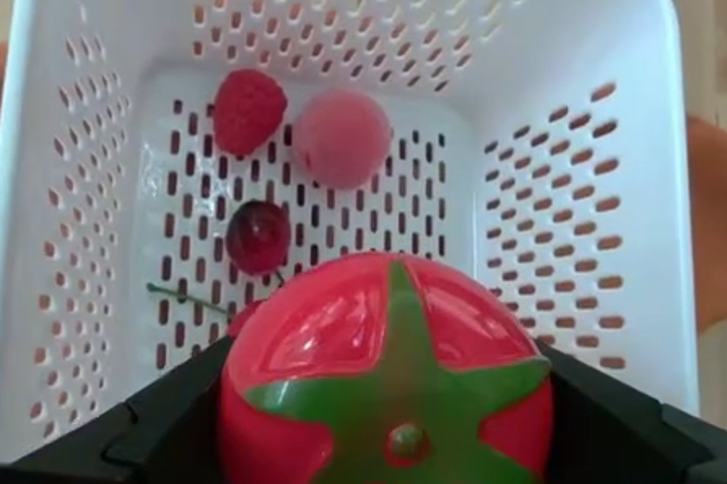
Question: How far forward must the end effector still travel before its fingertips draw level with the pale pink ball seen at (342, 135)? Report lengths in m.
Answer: Approx. 0.082m.

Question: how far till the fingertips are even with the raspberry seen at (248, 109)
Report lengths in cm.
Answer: 8.4cm along the approach axis.

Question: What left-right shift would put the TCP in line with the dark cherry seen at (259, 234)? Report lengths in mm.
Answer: Should be 36mm left.

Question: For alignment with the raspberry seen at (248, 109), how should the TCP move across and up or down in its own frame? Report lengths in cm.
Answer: It's 4.0cm left and 4.7cm up.

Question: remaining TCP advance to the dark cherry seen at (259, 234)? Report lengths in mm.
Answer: About 71mm.

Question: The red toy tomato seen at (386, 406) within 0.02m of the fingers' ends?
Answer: No

